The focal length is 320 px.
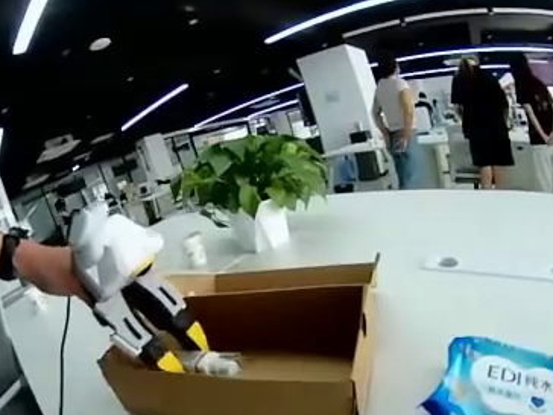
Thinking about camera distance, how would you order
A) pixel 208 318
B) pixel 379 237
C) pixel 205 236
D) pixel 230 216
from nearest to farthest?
pixel 208 318
pixel 379 237
pixel 230 216
pixel 205 236

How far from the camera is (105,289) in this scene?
24.2cm

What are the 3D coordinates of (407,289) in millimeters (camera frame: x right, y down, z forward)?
(214, 118, 472)

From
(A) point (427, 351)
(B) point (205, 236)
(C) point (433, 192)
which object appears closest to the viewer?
(A) point (427, 351)

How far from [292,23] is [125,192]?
12.642ft

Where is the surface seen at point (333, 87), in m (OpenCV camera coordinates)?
(1.079, -2.218, 5.521)

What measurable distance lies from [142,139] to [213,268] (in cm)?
529.6

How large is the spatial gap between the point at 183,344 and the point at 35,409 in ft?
2.94

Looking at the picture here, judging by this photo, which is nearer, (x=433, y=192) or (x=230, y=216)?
(x=230, y=216)

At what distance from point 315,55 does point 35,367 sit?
6088 mm

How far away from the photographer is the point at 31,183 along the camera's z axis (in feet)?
14.96

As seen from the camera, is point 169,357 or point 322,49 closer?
point 169,357

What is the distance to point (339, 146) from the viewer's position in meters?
5.74

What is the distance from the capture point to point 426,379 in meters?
0.28

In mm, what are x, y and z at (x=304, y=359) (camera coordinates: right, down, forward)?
(39, 182, 359)

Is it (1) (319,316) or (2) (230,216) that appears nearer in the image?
(1) (319,316)

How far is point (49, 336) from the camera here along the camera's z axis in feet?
2.00

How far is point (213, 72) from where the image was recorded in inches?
201.21

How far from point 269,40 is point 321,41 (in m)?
1.35

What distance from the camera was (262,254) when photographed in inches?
31.39

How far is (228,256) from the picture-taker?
2.785 feet

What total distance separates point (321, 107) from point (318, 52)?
1.07 metres

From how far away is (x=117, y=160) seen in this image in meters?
5.40
